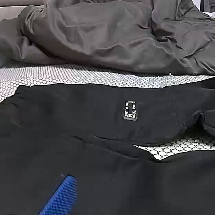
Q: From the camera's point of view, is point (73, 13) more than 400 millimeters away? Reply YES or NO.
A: YES
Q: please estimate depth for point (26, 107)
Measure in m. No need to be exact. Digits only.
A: 0.38
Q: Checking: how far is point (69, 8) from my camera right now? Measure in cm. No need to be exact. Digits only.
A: 66
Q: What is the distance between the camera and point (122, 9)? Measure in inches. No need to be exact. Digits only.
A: 26
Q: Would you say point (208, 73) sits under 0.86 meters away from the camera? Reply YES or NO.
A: YES
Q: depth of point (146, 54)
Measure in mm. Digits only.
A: 542
